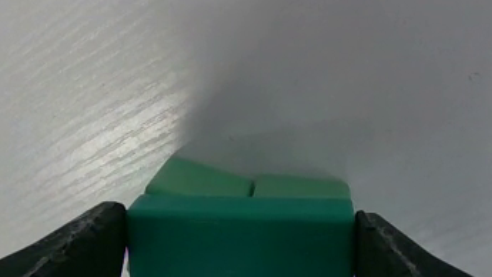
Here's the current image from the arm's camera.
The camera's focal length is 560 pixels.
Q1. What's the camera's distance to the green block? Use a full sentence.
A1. From the viewpoint of this photo, the green block is 14.4 centimetres away.

